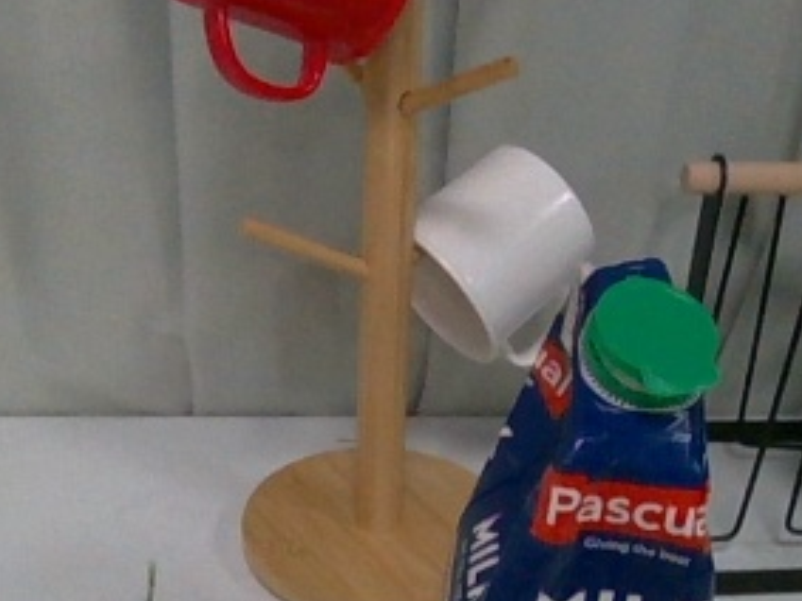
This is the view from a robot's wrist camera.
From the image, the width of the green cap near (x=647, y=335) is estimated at 3.4 cm.
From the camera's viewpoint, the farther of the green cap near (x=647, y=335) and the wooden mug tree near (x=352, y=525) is the wooden mug tree.
